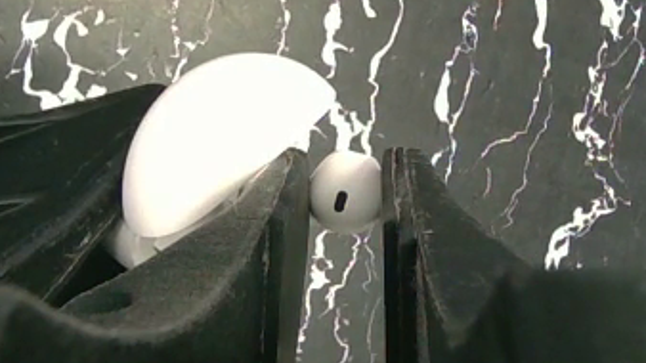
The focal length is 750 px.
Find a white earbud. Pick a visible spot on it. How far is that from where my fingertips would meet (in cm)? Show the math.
Where the fingertips would meet: pixel (346, 162), depth: about 14.9 cm
White earbud: pixel (344, 184), depth: about 13.9 cm
Ahead = object depth - fingertip depth = 13.9 - 14.9 = -1.0 cm
Right of the fingertips: about 0.0 cm
Down from the fingertips: about 0.3 cm
Distance = sqrt(ahead^2 + right^2 + down^2) = sqrt((-1.0)^2 + 0.0^2 + 0.3^2) = 1.0 cm
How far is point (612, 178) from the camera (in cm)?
45.9
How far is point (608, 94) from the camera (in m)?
0.451
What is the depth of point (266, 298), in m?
0.074
